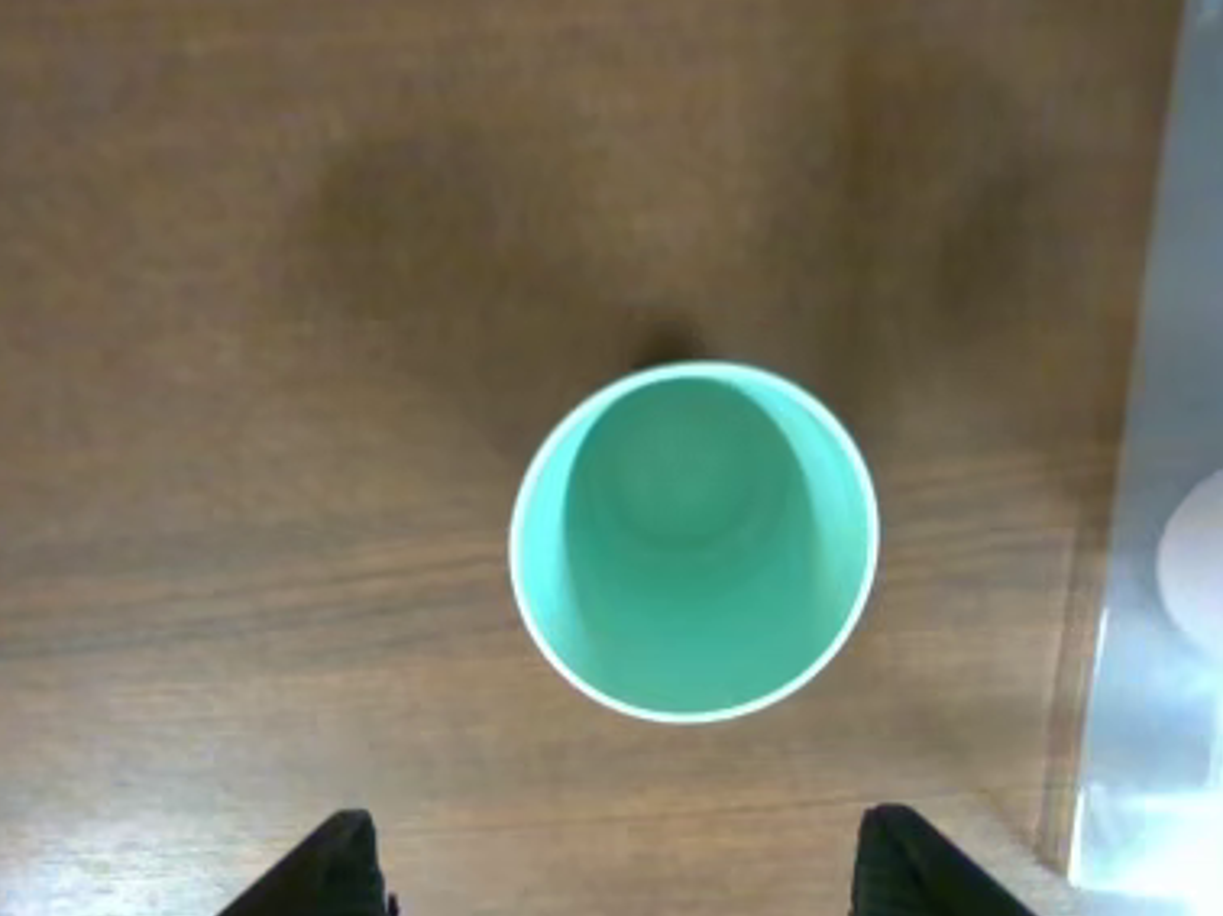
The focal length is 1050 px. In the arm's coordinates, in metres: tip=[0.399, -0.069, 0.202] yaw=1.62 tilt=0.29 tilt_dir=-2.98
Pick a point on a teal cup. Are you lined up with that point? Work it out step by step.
Teal cup: at (697, 509)
Spot straight below the gripper: (652, 487)
Gap right in the image ≈ 0.013 m
Gap up in the image ≈ -0.006 m
Image right, in the arm's axes = (cos(yaw), sin(yaw)) = (cos(1.62), sin(1.62)) = (-0.049, 0.999)
Image up, in the arm's axes = (-sin(yaw), cos(yaw)) = (-0.999, -0.049)
Move = gap right × image right + gap up × image up = 0.013 × (-0.049, 0.999) + (-0.006) × (-0.999, -0.049) = (0.005, 0.013) m
Target = tip + move = (0.399, -0.069) + (0.005, 0.013) = (0.404, -0.056) m
Length of the move = √(0.005² + 0.013²) = 0.014 m
Lined up (within 0.02 m)? 0.014 < 0.02, so yes
